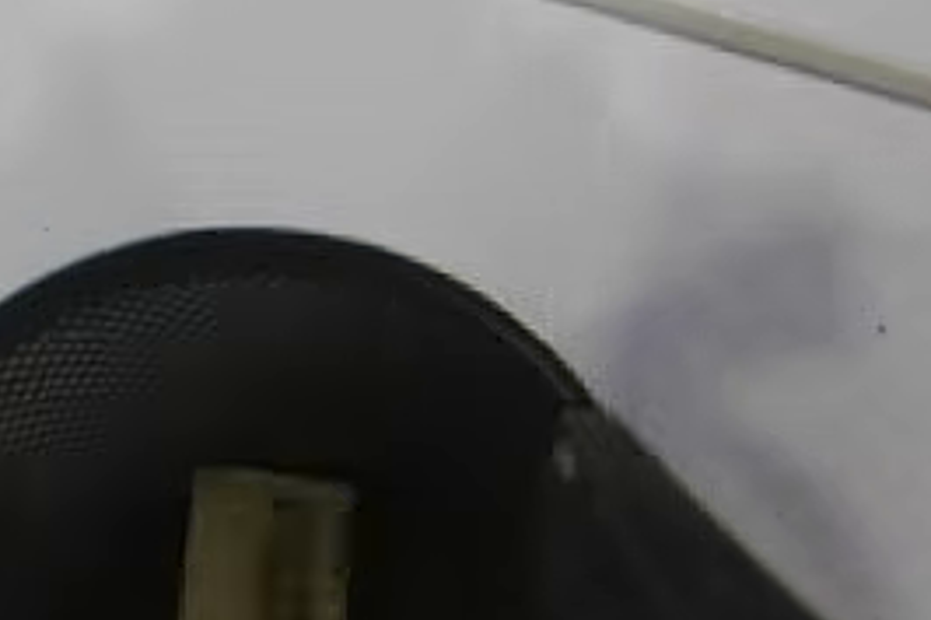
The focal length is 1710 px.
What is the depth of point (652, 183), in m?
0.276
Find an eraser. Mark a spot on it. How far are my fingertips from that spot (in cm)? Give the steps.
Where the fingertips would meet: pixel (262, 467), depth ≈ 12.1 cm
Eraser: pixel (264, 590), depth ≈ 23.6 cm
Ahead = object depth − fingertip depth = 23.6 − 12.1 = 11.5 cm
Right of the fingertips ≈ -0.1 cm
Down from the fingertips ≈ 4.1 cm
Total distance = √(ahead² + right² + down²) = √(11.5² + (-0.1)² + 4.1²) = 12.2 cm
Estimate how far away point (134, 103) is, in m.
0.290
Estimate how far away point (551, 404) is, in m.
0.164
